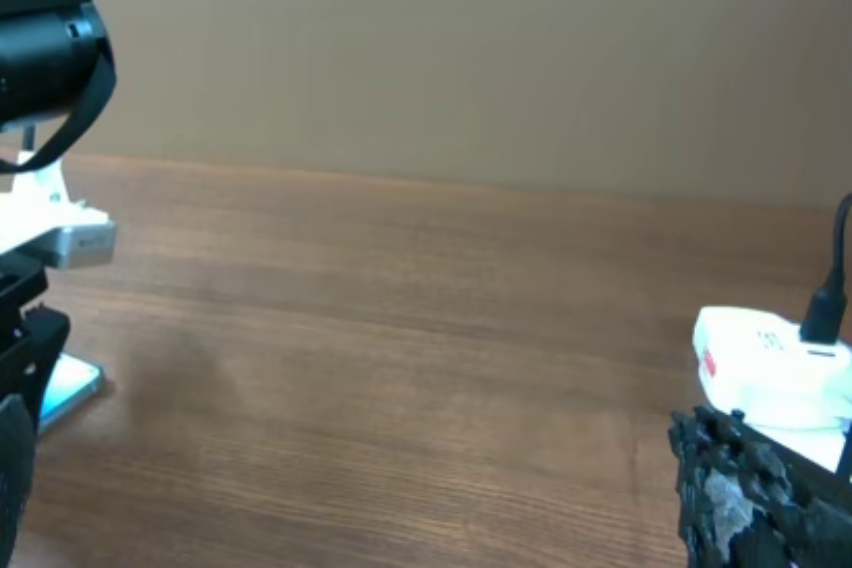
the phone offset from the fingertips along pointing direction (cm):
22.1
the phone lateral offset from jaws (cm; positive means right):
-15.7
